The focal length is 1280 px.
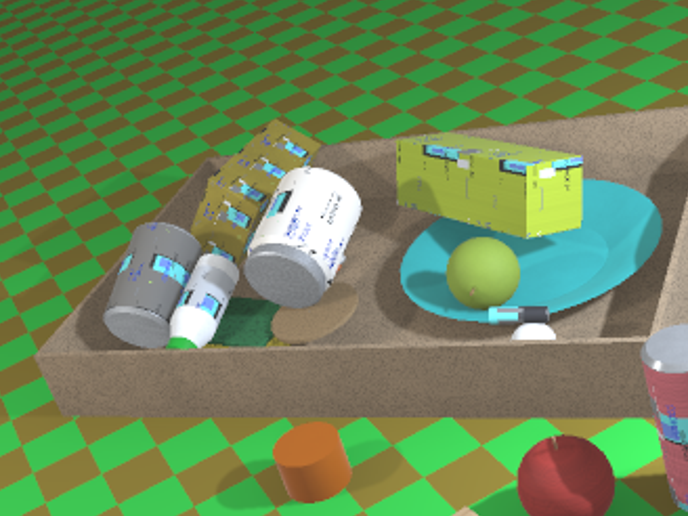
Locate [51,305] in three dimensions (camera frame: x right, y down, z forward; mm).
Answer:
(-344, 55, 1497)

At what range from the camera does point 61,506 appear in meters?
1.14

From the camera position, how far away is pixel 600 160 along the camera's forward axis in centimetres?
135.8

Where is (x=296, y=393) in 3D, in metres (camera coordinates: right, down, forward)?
(-0.042, 0.120, 1.142)

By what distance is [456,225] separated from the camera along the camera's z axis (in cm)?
133.7

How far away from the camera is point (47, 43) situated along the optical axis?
8.158 feet

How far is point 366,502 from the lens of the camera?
103.0 cm

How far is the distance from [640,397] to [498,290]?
199 mm

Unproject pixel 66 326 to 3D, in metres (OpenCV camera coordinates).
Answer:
(-0.279, 0.068, 1.278)

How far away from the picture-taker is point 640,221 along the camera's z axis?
1.24 m

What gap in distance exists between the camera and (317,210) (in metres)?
1.22

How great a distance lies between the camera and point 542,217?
1.20 meters

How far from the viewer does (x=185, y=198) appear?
1.49m

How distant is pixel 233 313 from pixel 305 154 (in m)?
0.22

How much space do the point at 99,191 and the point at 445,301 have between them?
0.69m
